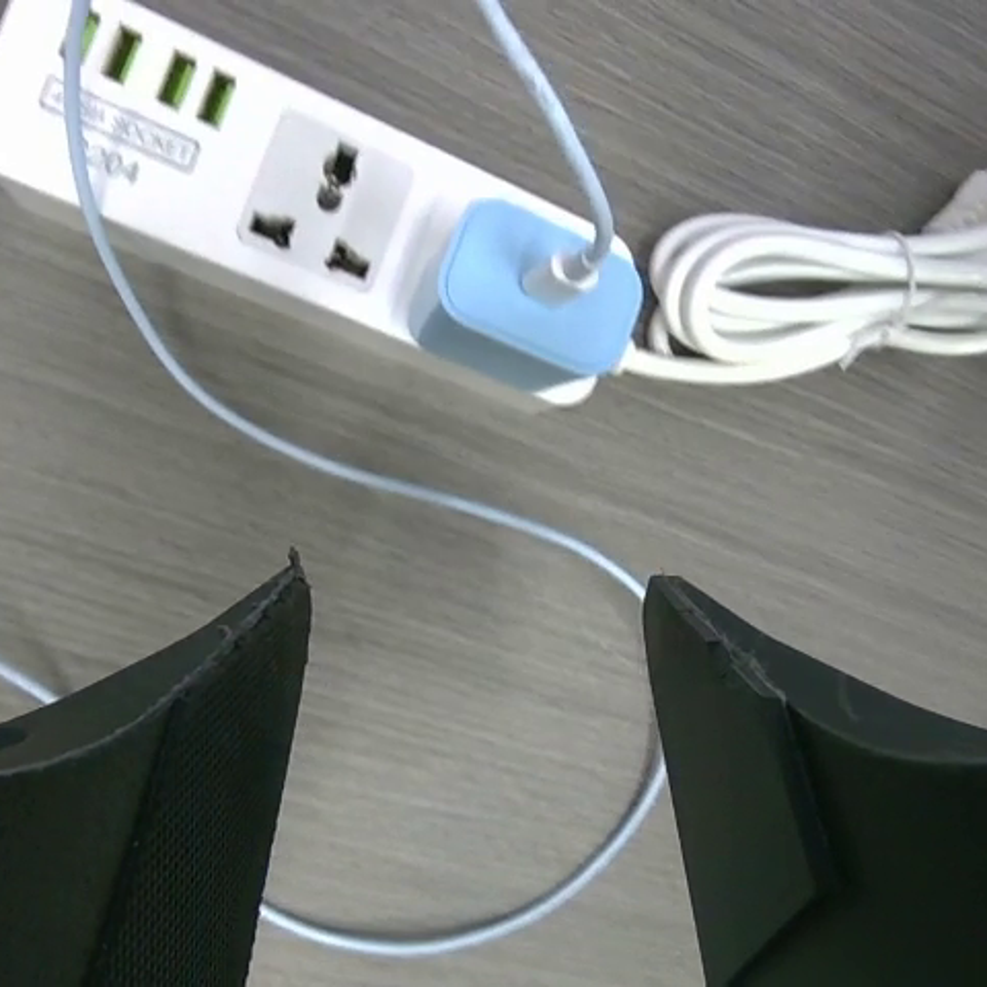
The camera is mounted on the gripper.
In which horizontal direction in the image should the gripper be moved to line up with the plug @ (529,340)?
Right

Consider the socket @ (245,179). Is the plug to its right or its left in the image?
Right

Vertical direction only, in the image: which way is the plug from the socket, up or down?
Down

